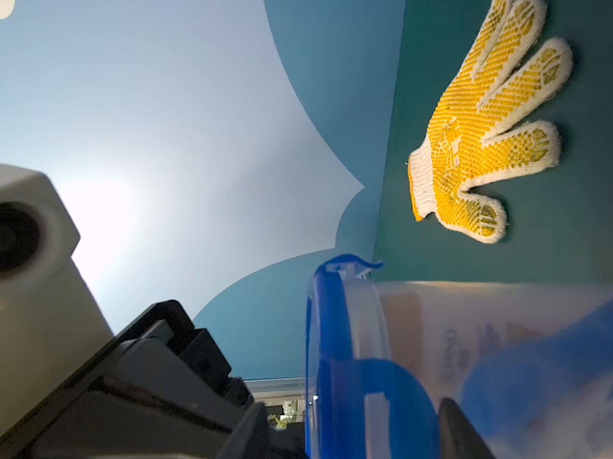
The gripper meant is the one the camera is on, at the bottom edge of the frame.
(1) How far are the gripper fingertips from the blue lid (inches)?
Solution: About 0.9 in from the blue lid.
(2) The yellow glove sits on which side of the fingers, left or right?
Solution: right
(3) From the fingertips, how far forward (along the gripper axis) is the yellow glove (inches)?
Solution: Something like 8.4 in.
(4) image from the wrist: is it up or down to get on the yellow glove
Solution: The answer is up.
